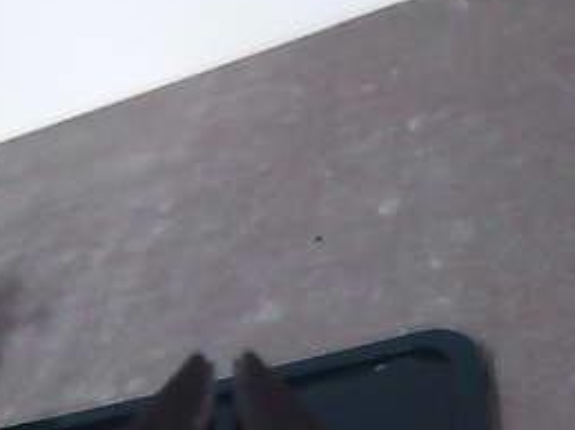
From this vantage point, how far off is point (x=558, y=339)? around 16.1 inches
Depth of point (x=455, y=25) from the viewer? around 26.9 inches
Compute the depth of point (x=558, y=61) in camera coordinates. around 23.2 inches
need distance point (x=558, y=339) to point (x=373, y=406) around 3.0 inches
Give the depth of point (x=195, y=74) relative to the camera. around 31.6 inches
